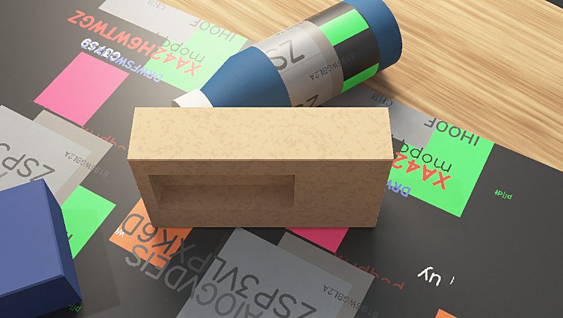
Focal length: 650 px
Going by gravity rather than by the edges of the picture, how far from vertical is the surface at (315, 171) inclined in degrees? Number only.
0
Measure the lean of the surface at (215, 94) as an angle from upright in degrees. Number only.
70
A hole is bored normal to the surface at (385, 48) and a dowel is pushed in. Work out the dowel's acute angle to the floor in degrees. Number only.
24
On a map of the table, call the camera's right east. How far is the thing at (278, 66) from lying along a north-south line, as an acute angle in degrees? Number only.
56
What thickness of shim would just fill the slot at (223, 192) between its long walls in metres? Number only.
0.03
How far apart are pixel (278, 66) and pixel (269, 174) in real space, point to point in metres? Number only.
0.07
